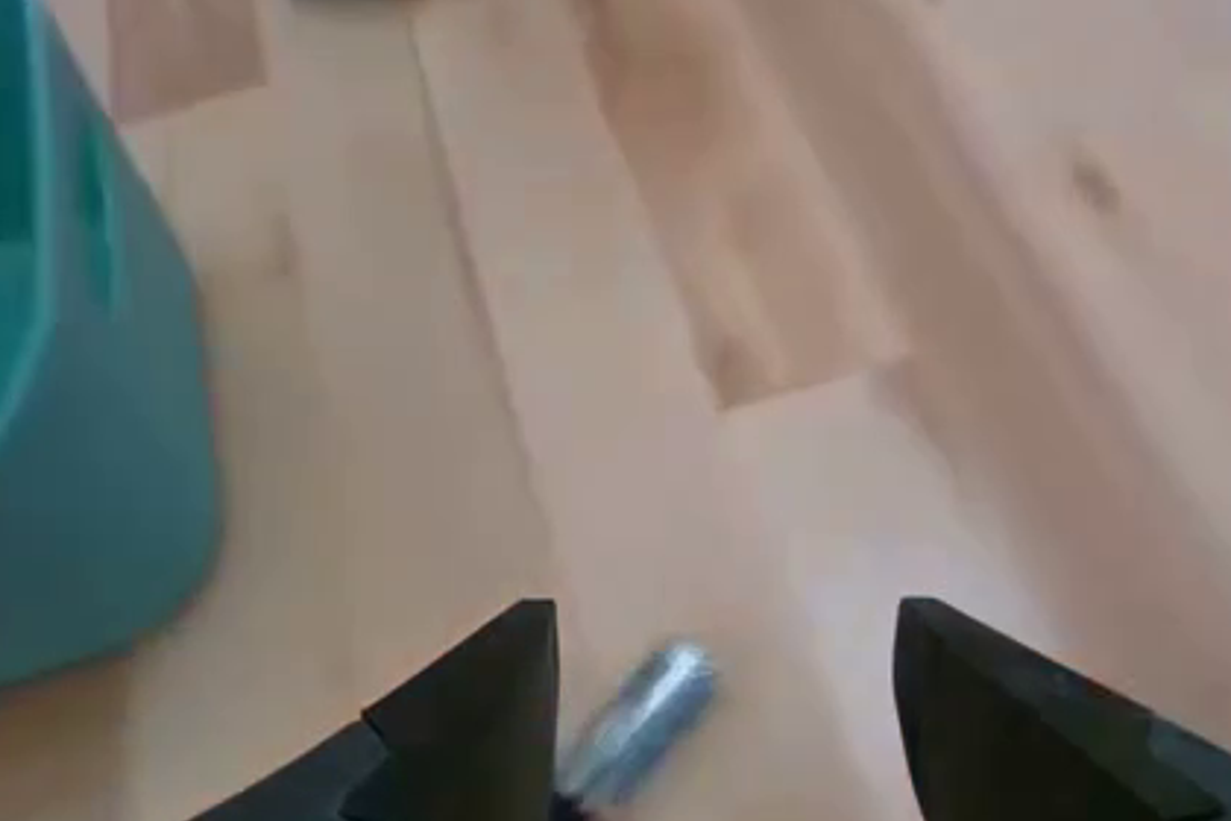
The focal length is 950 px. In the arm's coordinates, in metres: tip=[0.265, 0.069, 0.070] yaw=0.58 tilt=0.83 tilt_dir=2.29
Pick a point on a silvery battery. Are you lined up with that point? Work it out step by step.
Silvery battery: at (634, 725)
Going straight down, the gripper lands at: (754, 757)
Error right in the picture ≈ -0.021 m
Error up in the picture ≈ 0.006 m
Picture right, in the arm's axes = (cos(yaw), sin(yaw)) = (cos(0.58), sin(0.58)) = (0.836, 0.548)
Picture up, in the arm's axes = (-sin(yaw), cos(yaw)) = (-0.548, 0.836)
Move = error right · picture right + error up · picture up = -0.021 · (0.836, 0.548) + 0.006 · (-0.548, 0.836) = (-0.021, -0.006) m
Target = tip + move = (0.265, 0.069) + (-0.021, -0.006) = (0.244, 0.063) m
Distance to move = √((-0.021)² + (-0.006)²) = 0.022 m
Lined up (within 0.02 m)? 0.022 ≥ 0.02, so no
